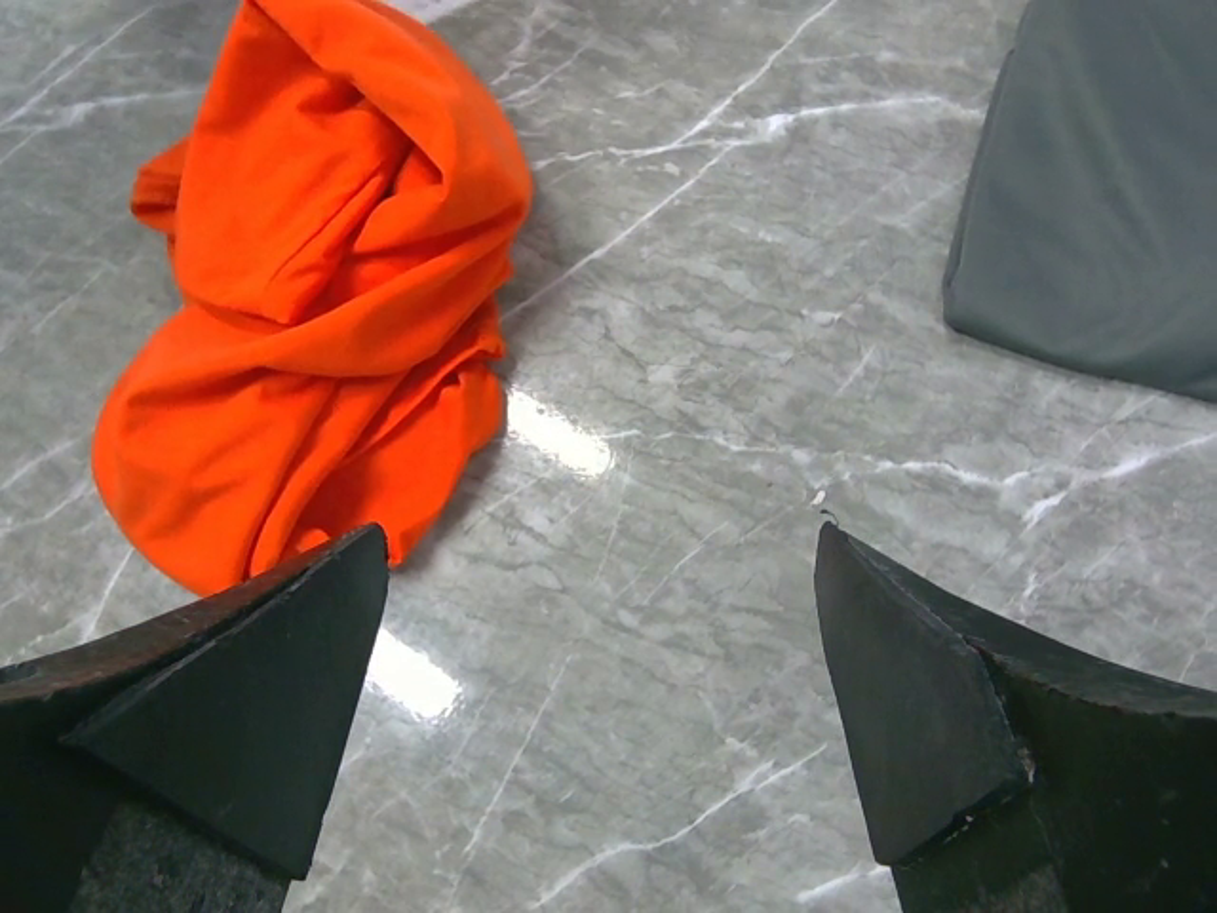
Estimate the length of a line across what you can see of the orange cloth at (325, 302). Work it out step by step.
True size ≈ 13.6 cm
Edges: (177, 279), (498, 330)
Size in pixels = √((498 − 177)² + (330 − 279)²) = 325 px
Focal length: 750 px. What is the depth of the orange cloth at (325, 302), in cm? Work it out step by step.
Distance from the camera = focal length × true size / size in pixels = 750 × 13.6 / 325 = 31.4 cm
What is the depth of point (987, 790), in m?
0.077
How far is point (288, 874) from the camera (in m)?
0.107
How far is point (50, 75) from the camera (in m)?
0.421
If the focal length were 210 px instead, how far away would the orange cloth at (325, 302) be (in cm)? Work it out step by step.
Distance from the camera = focal length × true size / size in pixels = 210 × 13.6 / 325 = 8.8 cm
